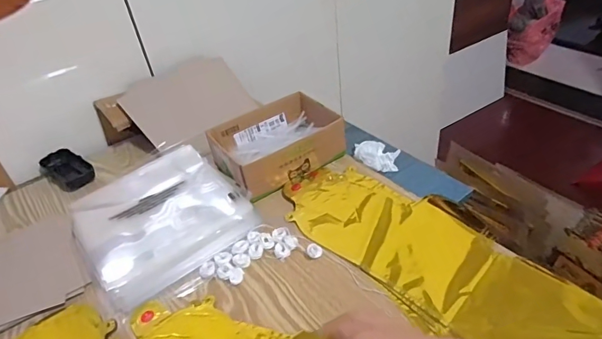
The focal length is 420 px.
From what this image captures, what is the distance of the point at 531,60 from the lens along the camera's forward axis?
2481 millimetres

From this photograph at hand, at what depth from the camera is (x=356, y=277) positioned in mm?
501

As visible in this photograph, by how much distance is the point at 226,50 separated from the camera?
2.966ft

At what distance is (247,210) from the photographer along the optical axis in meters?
0.59

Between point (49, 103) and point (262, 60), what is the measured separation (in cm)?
44.4

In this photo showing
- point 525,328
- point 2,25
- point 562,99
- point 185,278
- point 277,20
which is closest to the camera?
point 525,328

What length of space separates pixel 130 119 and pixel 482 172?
0.64m

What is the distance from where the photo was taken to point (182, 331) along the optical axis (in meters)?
0.46

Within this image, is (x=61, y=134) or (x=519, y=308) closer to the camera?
(x=519, y=308)

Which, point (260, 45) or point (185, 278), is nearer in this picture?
point (185, 278)

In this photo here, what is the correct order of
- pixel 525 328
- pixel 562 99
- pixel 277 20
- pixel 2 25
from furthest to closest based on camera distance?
pixel 562 99 → pixel 277 20 → pixel 2 25 → pixel 525 328

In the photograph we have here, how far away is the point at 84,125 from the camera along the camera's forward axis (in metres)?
0.77

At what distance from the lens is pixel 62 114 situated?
0.74 m

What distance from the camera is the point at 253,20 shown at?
91.9 centimetres

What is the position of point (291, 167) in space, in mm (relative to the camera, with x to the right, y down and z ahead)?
(-14, -4, 633)

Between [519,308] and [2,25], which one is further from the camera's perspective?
[2,25]

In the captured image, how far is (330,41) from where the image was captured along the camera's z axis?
1.04m

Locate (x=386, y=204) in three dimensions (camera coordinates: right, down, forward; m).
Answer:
(0.119, 0.048, 0.584)

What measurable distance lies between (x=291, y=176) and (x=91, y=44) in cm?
42.7

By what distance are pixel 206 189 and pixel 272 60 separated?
462mm

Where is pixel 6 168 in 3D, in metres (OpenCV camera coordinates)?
(-0.491, -0.001, 0.702)

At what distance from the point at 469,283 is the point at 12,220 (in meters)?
0.66

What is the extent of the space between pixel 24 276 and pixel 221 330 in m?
0.30
